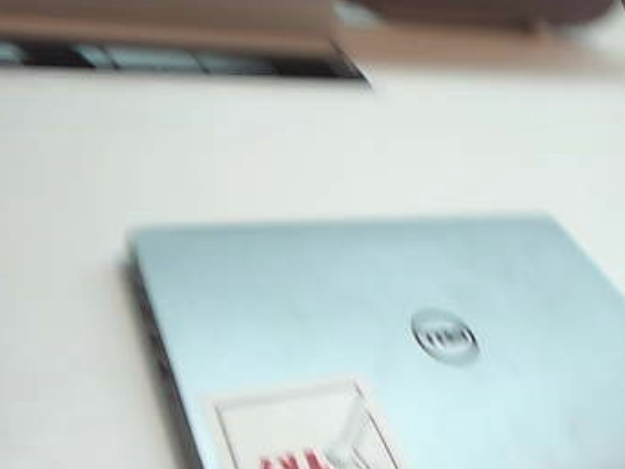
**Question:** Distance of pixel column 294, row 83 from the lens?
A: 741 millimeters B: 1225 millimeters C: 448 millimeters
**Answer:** A

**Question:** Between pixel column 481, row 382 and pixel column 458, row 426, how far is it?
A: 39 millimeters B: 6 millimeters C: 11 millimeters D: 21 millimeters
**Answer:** A

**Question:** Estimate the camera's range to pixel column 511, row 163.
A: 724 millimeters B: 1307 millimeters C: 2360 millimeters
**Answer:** A

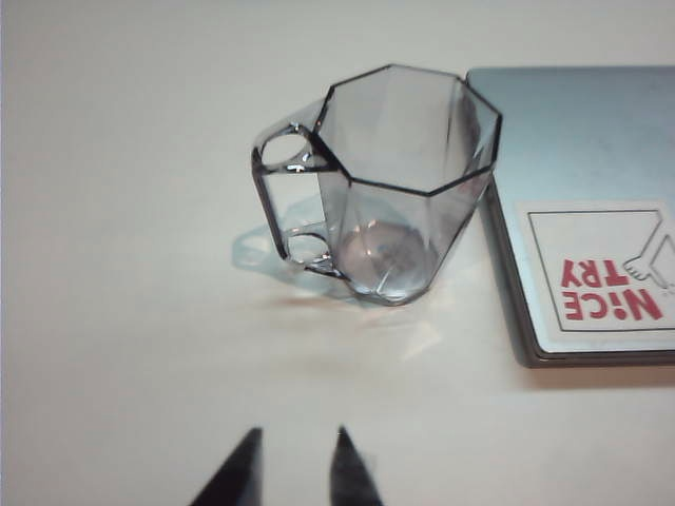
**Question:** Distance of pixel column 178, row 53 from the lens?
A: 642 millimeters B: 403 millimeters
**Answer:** B

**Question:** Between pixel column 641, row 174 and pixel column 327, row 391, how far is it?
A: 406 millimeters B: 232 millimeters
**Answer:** B

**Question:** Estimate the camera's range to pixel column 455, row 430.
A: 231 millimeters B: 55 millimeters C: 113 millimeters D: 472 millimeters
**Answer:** A

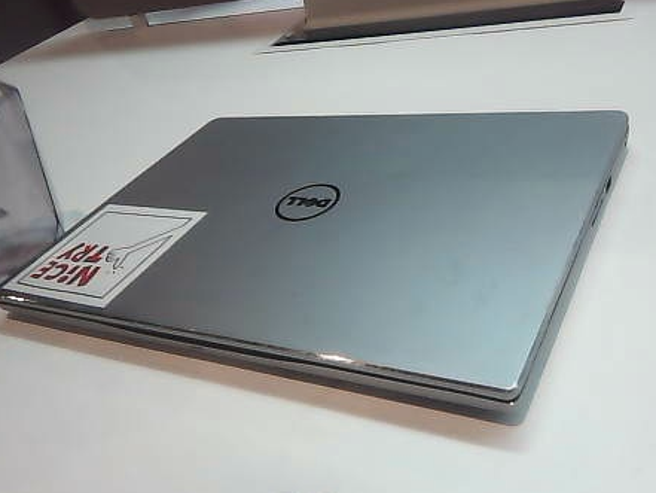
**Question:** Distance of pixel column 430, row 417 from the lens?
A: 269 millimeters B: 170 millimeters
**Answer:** A

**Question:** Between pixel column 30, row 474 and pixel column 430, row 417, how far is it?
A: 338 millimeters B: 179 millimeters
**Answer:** B

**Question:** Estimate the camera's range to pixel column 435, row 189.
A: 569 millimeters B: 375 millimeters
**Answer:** B

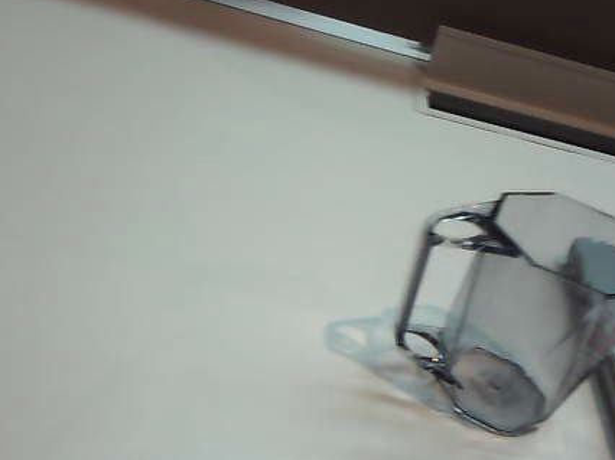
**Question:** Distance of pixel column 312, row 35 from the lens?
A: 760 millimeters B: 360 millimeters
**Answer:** A

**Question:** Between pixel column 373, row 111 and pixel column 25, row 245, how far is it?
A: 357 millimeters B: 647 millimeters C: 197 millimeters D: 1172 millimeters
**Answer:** A

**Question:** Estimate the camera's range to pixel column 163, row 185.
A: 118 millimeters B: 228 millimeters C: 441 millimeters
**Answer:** C

